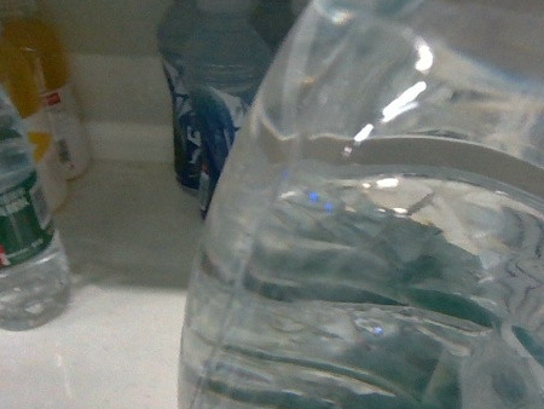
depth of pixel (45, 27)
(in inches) That's 19.4 inches.
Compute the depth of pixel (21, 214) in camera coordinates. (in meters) It's 0.323 meters away.
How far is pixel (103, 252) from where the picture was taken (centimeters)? Approximately 44.9 centimeters.
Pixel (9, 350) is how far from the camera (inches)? Estimated at 14.0 inches.
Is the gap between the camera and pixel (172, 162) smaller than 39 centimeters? No
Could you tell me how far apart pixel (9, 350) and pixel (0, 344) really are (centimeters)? The distance is about 1.0 centimeters.
